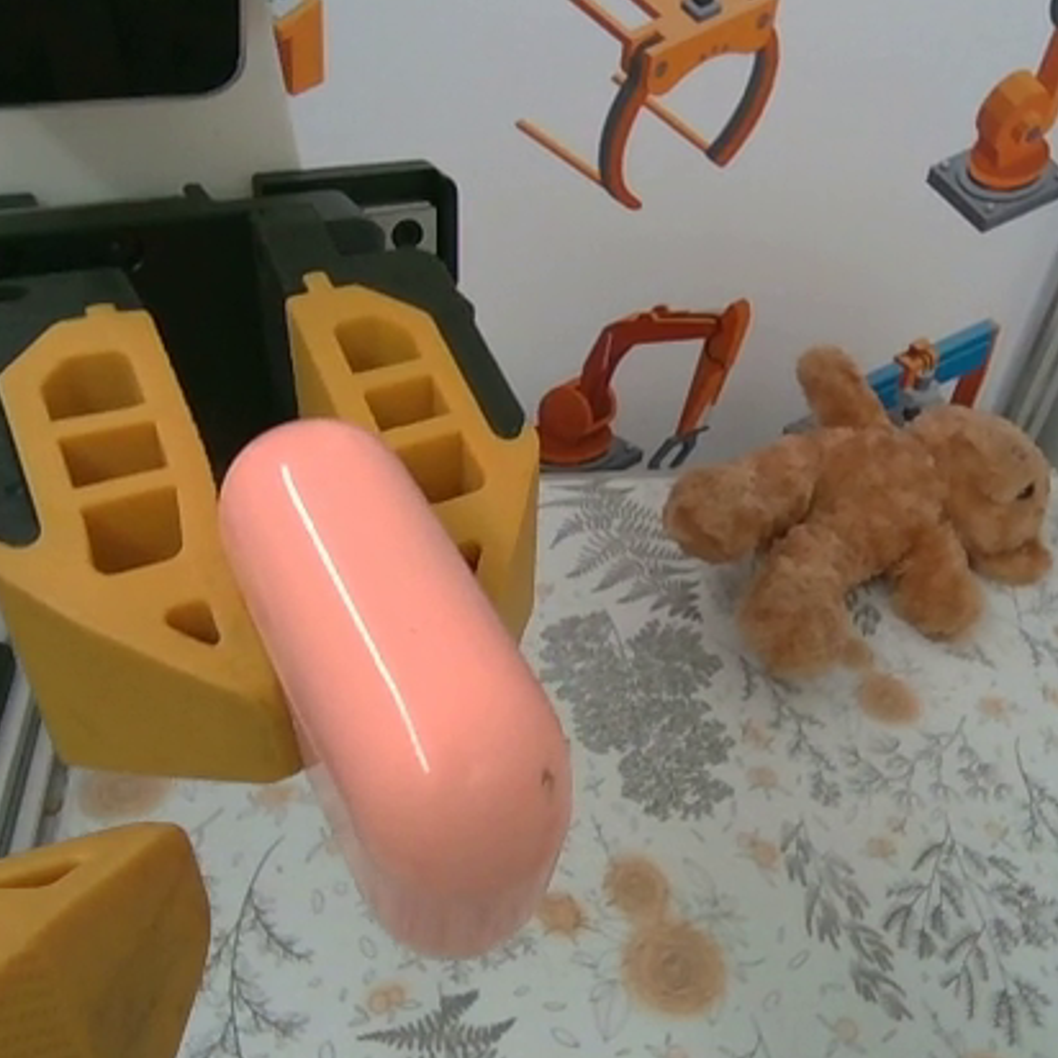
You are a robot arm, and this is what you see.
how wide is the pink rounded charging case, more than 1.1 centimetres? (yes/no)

yes

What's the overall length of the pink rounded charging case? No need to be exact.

approx. 6 centimetres

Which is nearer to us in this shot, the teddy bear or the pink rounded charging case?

the pink rounded charging case

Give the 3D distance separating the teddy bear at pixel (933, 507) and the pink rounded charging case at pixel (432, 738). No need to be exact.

approx. 61 centimetres

